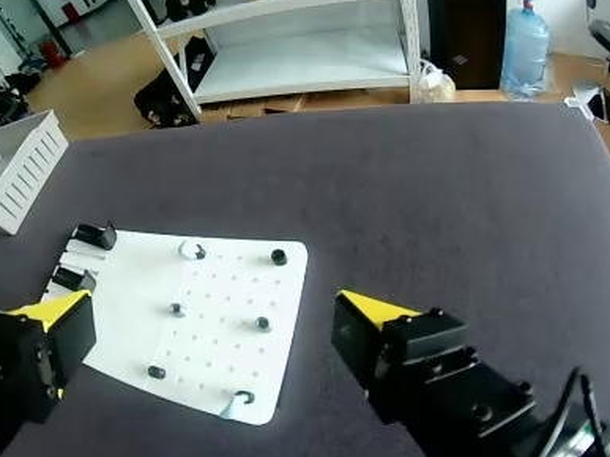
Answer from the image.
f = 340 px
further back: the spot at pixel (327, 397) or the spot at pixel (100, 109)	spot at pixel (100, 109)
further back: the spot at pixel (229, 434) or the spot at pixel (243, 59)	spot at pixel (243, 59)
further back: the spot at pixel (260, 208) or the spot at pixel (341, 383)	spot at pixel (260, 208)
the spot at pixel (100, 334) distance from viewpoint (cm)	27.4
3D distance between the spot at pixel (260, 208) and the spot at pixel (341, 383) (cm)	18.8
